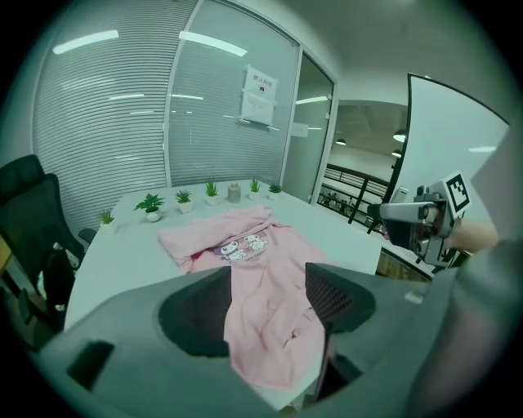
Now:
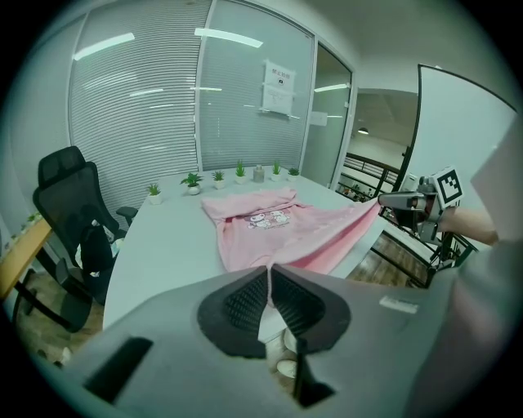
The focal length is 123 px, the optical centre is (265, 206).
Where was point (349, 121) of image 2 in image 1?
[330, 132]
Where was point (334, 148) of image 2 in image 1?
[315, 159]
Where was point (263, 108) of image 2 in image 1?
[242, 117]
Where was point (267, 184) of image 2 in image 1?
[244, 203]
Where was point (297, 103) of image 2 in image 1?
[278, 113]
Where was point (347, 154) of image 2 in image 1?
[327, 165]
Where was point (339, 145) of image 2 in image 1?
[320, 157]
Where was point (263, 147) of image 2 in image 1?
[241, 159]
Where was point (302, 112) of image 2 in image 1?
[283, 123]
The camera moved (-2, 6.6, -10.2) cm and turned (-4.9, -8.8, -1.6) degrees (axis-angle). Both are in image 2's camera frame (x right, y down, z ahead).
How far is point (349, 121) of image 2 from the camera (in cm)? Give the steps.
Same point in image 1: (330, 132)
Lens distortion: too large to triangulate
Depth by eye ≈ 150.3 cm
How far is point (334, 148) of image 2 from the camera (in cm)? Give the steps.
Same point in image 1: (315, 159)
Lens distortion: too large to triangulate
Depth by eye ≈ 177.3 cm
